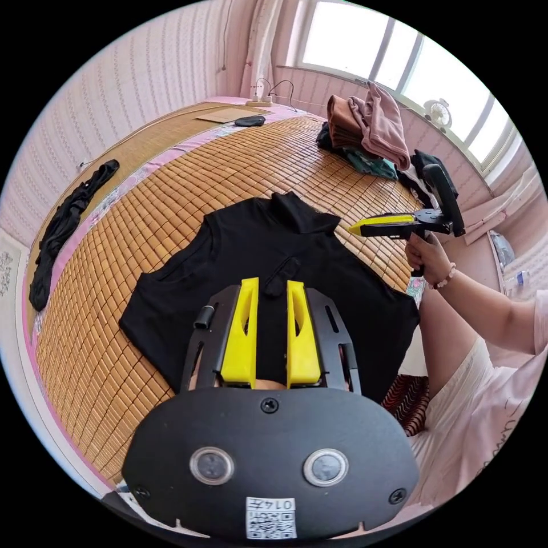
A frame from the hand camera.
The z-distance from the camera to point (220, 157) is 19.7 inches.
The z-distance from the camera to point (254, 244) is 14.7 inches.
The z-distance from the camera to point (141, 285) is 11.8 inches.
